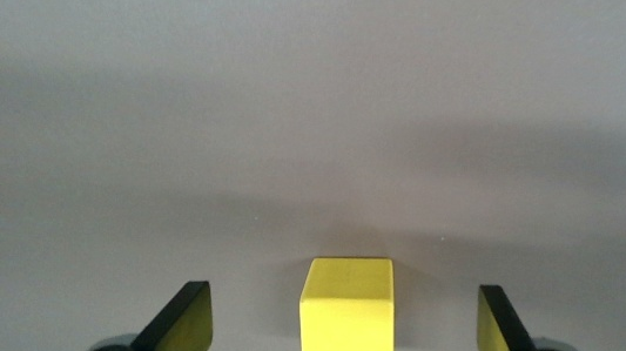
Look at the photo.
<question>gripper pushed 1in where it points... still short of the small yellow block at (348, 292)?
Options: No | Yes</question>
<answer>Yes</answer>
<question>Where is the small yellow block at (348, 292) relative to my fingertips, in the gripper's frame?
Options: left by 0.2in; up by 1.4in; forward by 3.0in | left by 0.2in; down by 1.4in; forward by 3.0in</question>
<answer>left by 0.2in; down by 1.4in; forward by 3.0in</answer>
